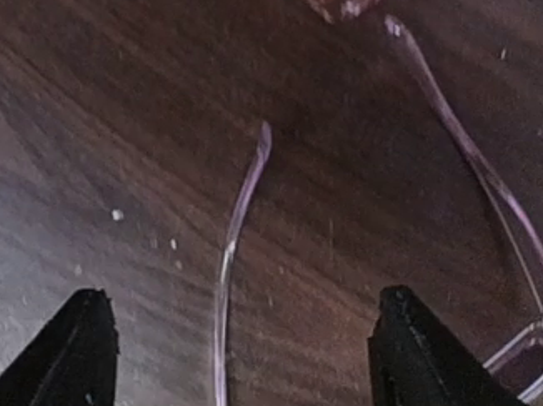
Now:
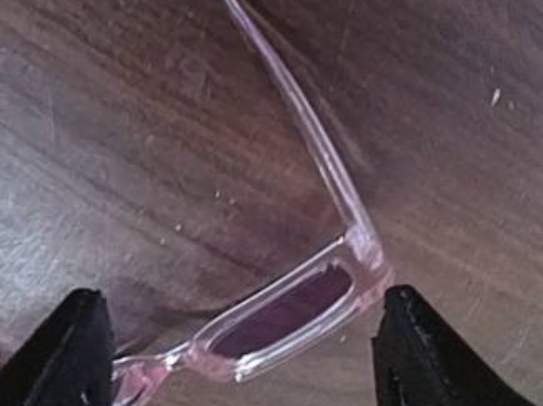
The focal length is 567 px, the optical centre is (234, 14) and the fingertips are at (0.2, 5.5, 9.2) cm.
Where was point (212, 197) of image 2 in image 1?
[444, 299]
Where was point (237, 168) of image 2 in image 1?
[464, 275]
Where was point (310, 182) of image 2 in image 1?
[511, 282]
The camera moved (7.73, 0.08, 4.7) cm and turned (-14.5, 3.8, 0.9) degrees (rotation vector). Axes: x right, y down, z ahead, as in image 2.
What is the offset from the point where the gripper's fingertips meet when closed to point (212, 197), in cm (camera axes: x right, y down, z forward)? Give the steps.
Match in image 1: (444, 299)
Lens distortion: too large to triangulate
Depth by eye ≈ 17.3 cm
Right of the camera ≈ -0.7 cm
Down from the camera ≈ 5.8 cm
From the fingertips = (right, down, depth) − fingertips = (-0.7, 5.8, 17.3) − (0.2, 5.5, 9.2) = (-0.9, 0.3, 8.1) cm
If I closed now, would that point be between the fingertips? no
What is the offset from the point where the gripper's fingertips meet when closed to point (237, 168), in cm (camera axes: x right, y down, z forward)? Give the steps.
Match in image 1: (464, 275)
Lens distortion: too large to triangulate
Depth by eye ≈ 17.4 cm
Right of the camera ≈ 0.1 cm
Down from the camera ≈ 4.9 cm
From the fingertips = (right, down, depth) − fingertips = (0.1, 4.9, 17.4) − (0.2, 5.5, 9.2) = (-0.1, -0.6, 8.2) cm
If I closed now, would that point be between the fingertips? no
